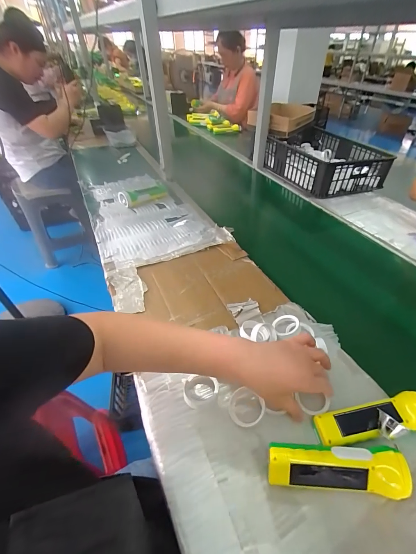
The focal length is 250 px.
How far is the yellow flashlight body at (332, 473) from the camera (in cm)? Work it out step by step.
Endpoints: (268, 458), (411, 475)
True size ~ 17.8 cm
Size in the image = sqrt((411 - 268)**2 + (475 - 458)**2) = 144 px
Distance = focal length * true size / size in the image = 250 * 17.8 / 144 = 30.9 cm
